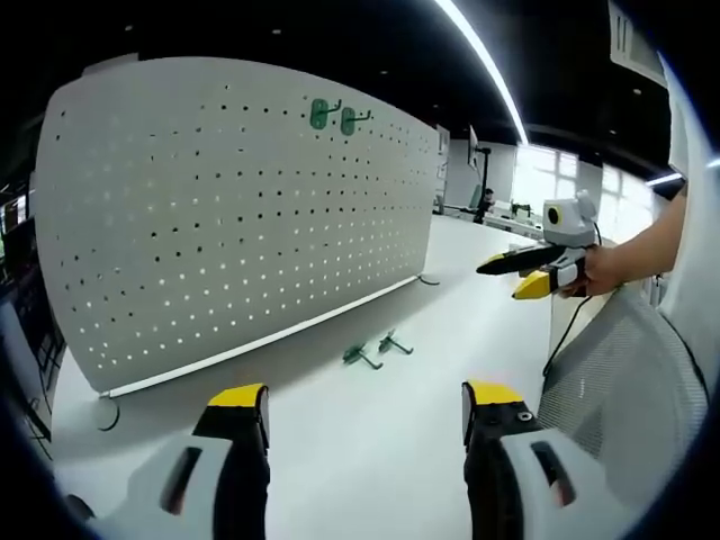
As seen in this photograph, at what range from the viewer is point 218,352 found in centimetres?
26.3

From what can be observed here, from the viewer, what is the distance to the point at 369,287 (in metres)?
0.46

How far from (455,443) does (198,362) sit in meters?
0.33

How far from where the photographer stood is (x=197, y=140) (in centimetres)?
16.8

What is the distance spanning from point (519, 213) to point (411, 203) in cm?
379.6

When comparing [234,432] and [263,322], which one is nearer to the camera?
[234,432]

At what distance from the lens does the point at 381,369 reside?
0.965ft

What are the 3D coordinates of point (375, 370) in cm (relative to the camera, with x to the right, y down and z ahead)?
(1.5, 12.4, 29.2)

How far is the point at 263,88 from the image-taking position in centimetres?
19.2

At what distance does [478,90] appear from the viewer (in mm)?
2558

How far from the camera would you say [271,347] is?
0.31 m

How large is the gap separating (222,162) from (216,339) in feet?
0.70

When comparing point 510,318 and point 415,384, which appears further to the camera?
point 510,318

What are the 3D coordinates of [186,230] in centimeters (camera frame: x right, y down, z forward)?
(-18.5, -4.7, 19.5)

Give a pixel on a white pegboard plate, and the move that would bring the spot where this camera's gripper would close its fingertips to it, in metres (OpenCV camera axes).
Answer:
[236, 214], offset (-0.139, -0.119, 0.110)

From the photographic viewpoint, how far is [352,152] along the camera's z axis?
32.3 centimetres

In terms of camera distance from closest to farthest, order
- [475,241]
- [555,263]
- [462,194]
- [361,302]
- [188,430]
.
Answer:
1. [188,430]
2. [555,263]
3. [361,302]
4. [475,241]
5. [462,194]

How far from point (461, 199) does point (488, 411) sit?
543.3 cm
